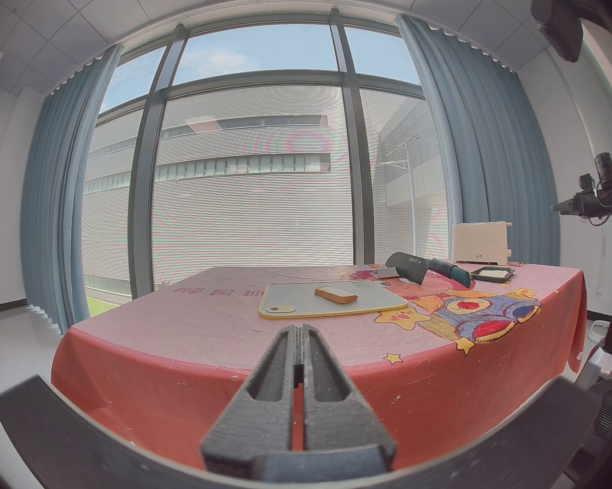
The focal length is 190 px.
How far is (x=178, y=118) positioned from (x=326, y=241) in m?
1.412

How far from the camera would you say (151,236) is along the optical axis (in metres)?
1.105

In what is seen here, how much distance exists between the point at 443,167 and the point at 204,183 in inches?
62.75

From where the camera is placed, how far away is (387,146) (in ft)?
3.591

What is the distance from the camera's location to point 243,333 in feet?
0.737

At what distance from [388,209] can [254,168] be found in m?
0.871

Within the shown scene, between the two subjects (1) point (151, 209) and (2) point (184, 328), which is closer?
(2) point (184, 328)

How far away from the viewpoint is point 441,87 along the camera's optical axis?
90.4cm

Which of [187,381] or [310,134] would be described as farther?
[310,134]

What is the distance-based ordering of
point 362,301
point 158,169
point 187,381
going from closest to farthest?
1. point 187,381
2. point 362,301
3. point 158,169

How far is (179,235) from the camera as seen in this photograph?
111.2 centimetres

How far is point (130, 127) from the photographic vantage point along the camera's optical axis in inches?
39.05

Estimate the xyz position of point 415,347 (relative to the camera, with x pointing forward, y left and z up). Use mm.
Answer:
(181, -121, -114)

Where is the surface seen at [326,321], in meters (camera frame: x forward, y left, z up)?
(0.266, -0.030, -0.112)

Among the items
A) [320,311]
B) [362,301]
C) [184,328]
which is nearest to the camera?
[184,328]

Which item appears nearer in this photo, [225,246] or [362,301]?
[362,301]

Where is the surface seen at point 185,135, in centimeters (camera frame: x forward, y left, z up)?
(106.9, 85.0, 77.5)

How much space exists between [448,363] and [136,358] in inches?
12.72

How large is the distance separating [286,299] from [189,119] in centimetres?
147.6

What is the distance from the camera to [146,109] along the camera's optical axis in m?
0.895

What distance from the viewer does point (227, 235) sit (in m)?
1.120

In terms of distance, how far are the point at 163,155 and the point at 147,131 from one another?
0.224 metres

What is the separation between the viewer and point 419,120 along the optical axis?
109.4 centimetres
